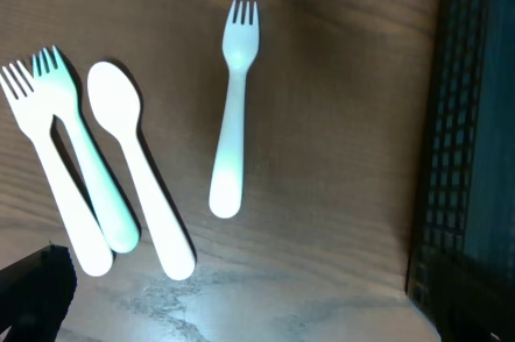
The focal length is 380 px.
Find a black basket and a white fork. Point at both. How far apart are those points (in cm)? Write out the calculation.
Black basket: pixel (514, 214), depth ≈ 26.6 cm
White fork: pixel (92, 250), depth ≈ 25.7 cm
Gap in the image plane ≈ 29.6 cm
Depth gap = 26.6 - 25.7 = 0.9 cm
Distance = √(gap in the image plane² + depth gap²) = √(29.6² + 0.9²) = 29.6 cm
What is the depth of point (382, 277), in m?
0.262
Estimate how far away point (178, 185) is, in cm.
26.9
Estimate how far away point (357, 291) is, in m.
0.261
